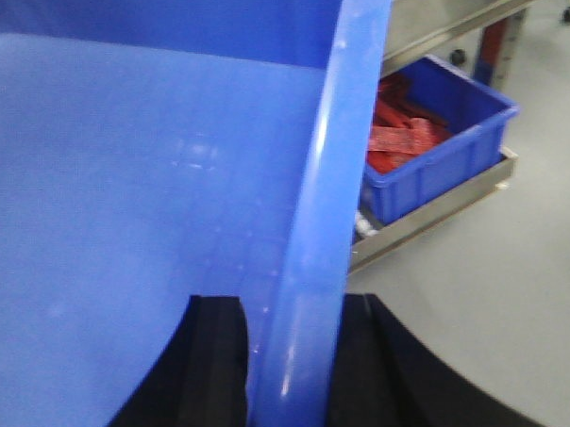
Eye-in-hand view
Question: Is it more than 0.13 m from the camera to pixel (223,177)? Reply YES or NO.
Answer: YES

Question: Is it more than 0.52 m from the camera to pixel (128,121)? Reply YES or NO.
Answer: NO

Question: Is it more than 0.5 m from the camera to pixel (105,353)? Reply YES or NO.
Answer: NO

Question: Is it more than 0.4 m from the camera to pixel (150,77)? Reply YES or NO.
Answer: NO

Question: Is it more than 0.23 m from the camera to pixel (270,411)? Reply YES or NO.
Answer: NO

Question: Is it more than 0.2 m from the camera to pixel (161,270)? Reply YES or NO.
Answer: YES

